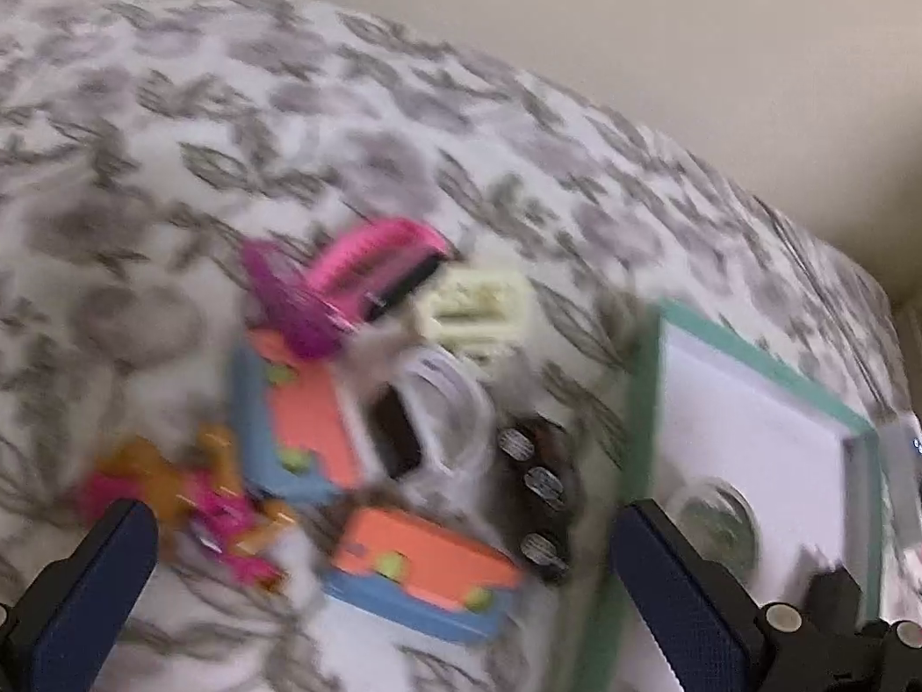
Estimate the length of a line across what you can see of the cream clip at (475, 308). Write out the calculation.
Actual span ≈ 4.5 cm
Endpoints: (456, 355), (493, 267)
Span in the image = √((493 - 456)² + (355 - 267)²) = 95 px
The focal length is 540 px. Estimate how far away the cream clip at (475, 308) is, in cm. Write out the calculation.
Depth = focal length × actual span / span in the image = 540 × 4.5 / 95 = 25.6 cm
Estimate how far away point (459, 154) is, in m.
0.32
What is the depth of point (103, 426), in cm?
20.6
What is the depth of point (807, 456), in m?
0.28
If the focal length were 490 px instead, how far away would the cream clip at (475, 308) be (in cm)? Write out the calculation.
Depth = focal length × actual span / span in the image = 490 × 4.5 / 95 = 23.2 cm
